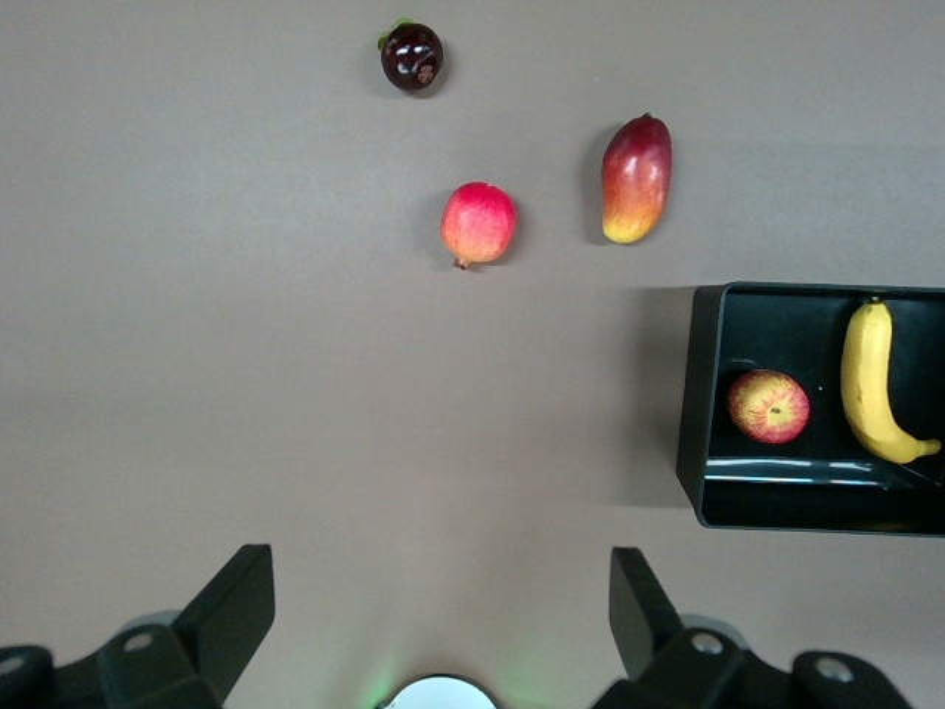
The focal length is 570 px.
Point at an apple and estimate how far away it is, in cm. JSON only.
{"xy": [770, 406], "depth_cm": 57.2}
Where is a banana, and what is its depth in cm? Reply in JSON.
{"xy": [864, 365], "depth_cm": 58.9}
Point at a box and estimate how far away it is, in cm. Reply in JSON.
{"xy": [818, 480], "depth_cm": 65.4}
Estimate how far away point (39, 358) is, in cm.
66.0
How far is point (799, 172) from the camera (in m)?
0.593
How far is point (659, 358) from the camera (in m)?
0.636
